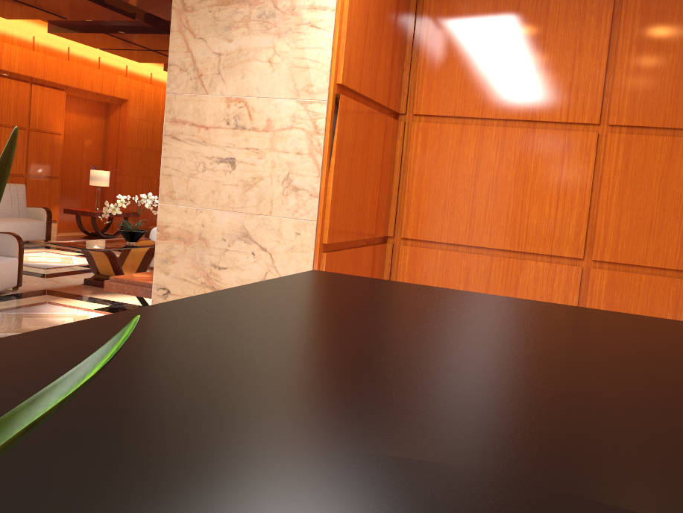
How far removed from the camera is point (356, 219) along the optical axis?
3706 millimetres

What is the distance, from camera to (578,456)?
2.06 feet

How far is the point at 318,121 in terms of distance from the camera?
3.26 meters

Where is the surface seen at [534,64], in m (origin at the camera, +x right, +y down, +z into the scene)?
(1.17, -1.16, 3.94)

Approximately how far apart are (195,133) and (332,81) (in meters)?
0.81

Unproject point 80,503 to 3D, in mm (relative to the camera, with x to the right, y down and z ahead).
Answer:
(-180, 170, 464)

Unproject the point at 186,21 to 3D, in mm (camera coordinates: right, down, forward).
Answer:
(-819, -1243, 3486)

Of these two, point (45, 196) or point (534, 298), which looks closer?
point (534, 298)

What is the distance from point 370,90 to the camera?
3.67 metres

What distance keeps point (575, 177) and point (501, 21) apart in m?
1.06

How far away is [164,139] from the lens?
3582 millimetres

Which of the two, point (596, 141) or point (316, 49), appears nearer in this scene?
point (316, 49)

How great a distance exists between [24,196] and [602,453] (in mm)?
11895

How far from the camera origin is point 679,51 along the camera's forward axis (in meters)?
3.66

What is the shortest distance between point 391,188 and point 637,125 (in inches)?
59.6

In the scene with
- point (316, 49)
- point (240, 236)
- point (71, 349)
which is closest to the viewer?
point (71, 349)

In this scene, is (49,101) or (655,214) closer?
(655,214)

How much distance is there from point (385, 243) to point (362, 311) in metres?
3.12

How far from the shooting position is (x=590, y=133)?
152 inches

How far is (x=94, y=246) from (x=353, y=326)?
21.9 feet

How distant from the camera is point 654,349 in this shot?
1.15 metres

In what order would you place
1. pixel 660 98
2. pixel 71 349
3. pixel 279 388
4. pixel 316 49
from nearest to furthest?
1. pixel 279 388
2. pixel 71 349
3. pixel 316 49
4. pixel 660 98

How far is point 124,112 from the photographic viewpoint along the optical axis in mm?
13490
